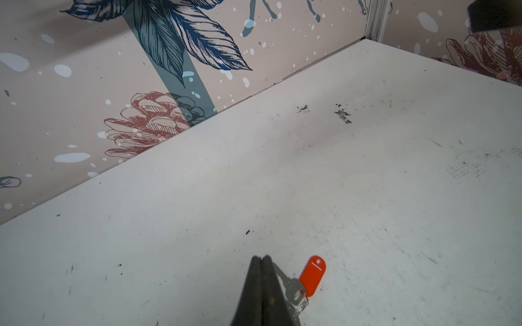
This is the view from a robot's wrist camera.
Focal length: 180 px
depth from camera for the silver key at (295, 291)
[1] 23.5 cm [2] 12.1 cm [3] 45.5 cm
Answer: [1]
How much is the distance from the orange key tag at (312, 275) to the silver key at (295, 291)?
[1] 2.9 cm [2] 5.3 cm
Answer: [1]
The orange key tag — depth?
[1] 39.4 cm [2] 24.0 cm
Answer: [2]
